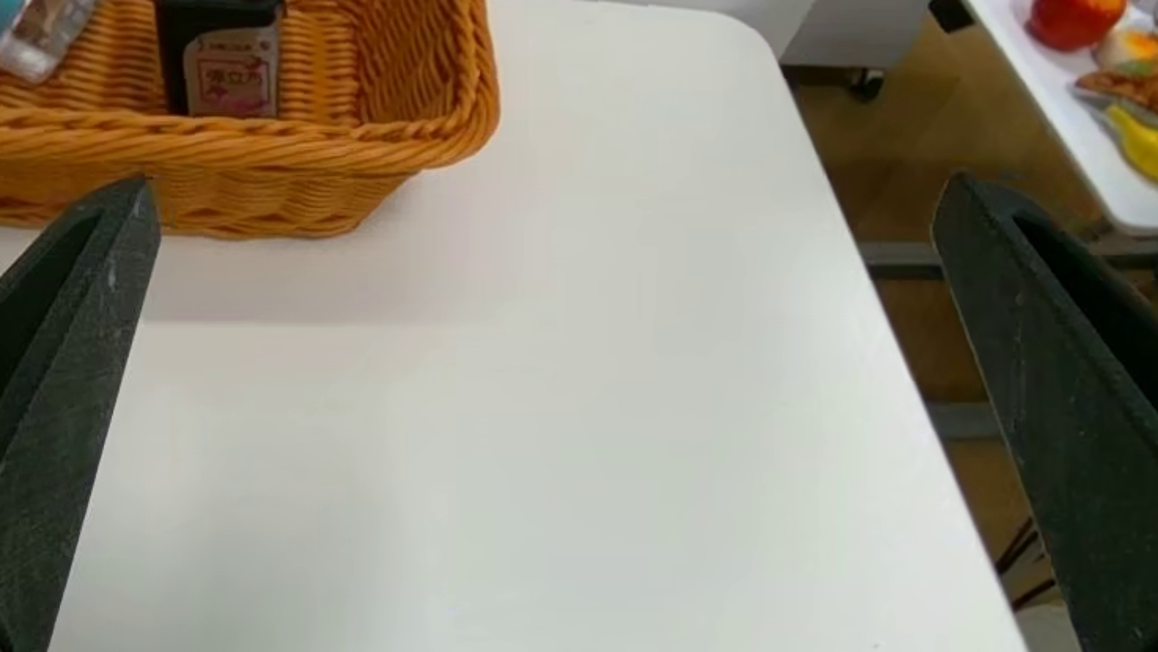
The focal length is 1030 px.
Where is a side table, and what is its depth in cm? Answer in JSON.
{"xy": [1106, 194], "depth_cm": 95.9}
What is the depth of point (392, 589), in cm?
33.6
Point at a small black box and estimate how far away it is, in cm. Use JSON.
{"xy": [219, 22], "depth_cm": 34.9}
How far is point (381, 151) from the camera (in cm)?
34.0
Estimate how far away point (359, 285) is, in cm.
41.6
